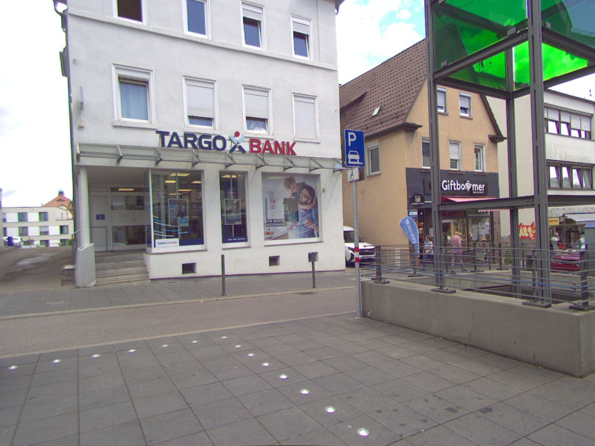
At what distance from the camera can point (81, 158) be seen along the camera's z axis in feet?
33.2

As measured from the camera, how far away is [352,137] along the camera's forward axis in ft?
21.3

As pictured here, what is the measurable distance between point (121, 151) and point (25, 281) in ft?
14.7

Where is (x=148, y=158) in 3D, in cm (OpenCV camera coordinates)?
(-452, -189, 1101)

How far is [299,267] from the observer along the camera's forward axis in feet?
45.4

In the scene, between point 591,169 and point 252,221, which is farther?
point 591,169

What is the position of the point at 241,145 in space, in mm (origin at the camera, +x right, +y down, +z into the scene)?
(-1949, -2582, 12684)

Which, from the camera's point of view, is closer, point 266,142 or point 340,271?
point 266,142

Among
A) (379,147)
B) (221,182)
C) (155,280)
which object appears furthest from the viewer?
(379,147)

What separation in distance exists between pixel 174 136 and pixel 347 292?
21.7 ft

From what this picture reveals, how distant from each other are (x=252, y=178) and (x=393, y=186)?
7.69 meters

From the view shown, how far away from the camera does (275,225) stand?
13.5 meters

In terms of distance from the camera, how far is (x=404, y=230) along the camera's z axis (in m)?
16.9

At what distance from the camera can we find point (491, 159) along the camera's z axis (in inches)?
810

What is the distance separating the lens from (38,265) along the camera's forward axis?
13249 mm

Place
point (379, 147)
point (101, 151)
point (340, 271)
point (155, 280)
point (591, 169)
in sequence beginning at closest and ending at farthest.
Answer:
point (101, 151) → point (155, 280) → point (340, 271) → point (379, 147) → point (591, 169)

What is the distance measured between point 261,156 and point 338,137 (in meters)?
6.93

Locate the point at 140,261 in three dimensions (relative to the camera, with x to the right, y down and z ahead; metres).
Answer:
(-5.03, 1.19, 11.59)

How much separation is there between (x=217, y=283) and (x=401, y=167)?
407 inches

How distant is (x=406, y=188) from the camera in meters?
17.0

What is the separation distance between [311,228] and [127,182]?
761cm

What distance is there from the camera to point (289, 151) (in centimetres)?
1294
